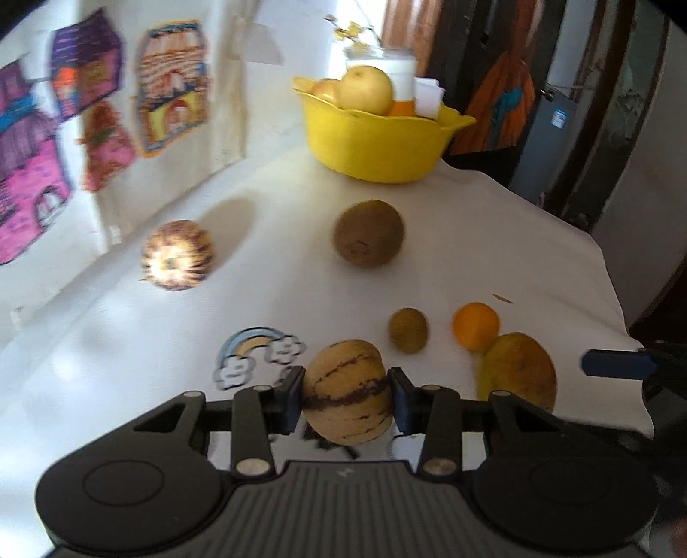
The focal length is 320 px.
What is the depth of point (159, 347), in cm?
17.8
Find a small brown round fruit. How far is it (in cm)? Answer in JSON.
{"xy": [177, 253], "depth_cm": 18.7}
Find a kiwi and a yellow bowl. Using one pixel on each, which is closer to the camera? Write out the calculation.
Kiwi: at (368, 231), depth ~ 23.0 cm
Yellow bowl: at (390, 150), depth ~ 30.0 cm
Depths: 23.0 < 30.0
Answer: kiwi
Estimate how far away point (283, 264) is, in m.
0.247
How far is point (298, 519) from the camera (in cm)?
4.5
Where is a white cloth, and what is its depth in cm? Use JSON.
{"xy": [144, 345], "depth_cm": 17.6}
